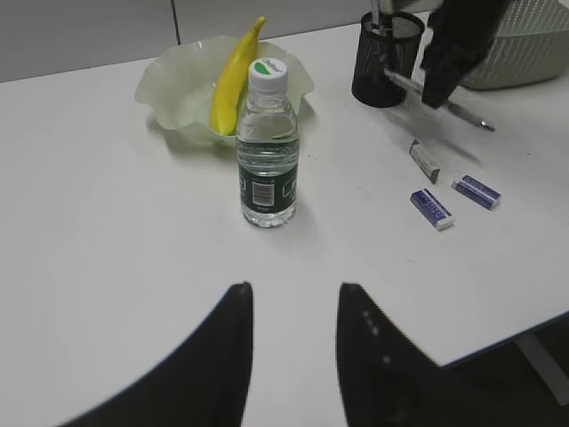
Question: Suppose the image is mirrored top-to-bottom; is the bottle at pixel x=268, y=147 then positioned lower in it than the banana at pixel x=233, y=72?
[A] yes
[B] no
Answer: B

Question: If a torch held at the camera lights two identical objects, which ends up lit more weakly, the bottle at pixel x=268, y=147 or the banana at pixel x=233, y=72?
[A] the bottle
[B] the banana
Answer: B

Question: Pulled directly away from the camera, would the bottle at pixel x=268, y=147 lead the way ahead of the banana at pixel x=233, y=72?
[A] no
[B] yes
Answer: A

